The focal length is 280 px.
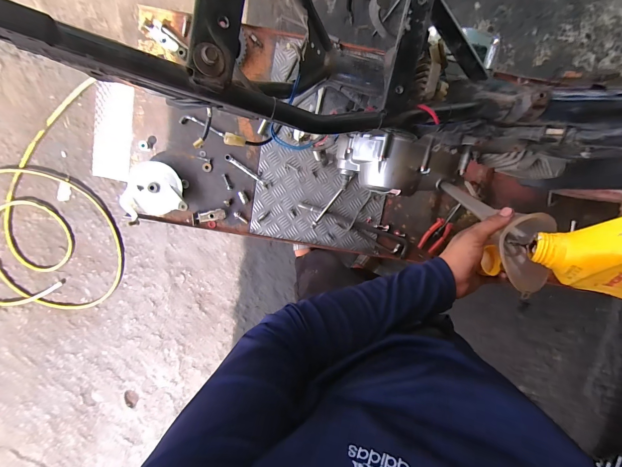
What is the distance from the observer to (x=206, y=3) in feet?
0.744

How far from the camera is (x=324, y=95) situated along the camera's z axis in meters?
0.479

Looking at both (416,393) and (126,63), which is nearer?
(126,63)

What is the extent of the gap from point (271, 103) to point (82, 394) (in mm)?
1830

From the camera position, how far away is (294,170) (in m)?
0.857

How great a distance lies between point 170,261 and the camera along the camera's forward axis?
132.2 cm

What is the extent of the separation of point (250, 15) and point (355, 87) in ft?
3.541

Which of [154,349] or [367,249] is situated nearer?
[367,249]

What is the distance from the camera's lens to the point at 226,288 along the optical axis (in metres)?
1.358

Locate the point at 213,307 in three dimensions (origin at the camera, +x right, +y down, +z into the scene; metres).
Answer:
(-0.477, 0.362, 1.374)

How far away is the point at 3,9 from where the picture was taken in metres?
0.181

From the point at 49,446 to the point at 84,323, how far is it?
69.6cm

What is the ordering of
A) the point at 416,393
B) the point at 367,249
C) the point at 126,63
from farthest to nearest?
the point at 367,249 → the point at 416,393 → the point at 126,63

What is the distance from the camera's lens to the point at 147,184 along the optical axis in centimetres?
78.5

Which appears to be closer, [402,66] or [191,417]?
[191,417]

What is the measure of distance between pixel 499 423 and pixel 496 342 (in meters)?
1.408

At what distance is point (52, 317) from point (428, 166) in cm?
172.5

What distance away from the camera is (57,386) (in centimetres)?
134.9

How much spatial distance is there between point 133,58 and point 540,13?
1651mm

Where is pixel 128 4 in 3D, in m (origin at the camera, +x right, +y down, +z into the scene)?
(-0.758, -0.953, 1.165)

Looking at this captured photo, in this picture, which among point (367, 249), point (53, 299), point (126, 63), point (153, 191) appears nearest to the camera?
point (126, 63)

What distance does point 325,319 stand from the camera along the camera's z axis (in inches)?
13.40

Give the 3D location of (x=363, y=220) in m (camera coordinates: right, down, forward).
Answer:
(0.164, -0.040, 0.873)
